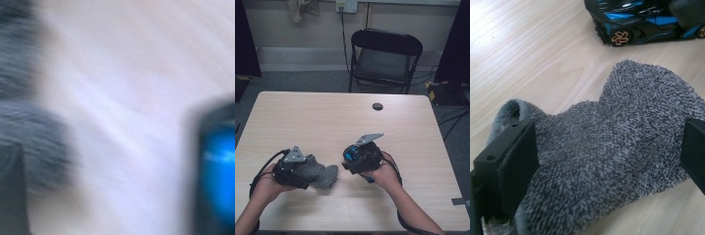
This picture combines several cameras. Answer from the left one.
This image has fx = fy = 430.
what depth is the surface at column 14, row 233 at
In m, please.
0.088
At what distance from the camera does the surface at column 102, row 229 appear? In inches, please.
6.3
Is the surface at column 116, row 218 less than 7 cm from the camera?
no
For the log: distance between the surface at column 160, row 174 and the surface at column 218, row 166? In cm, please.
3.5
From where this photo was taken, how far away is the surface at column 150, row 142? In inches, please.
6.9
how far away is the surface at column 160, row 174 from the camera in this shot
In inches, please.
6.6
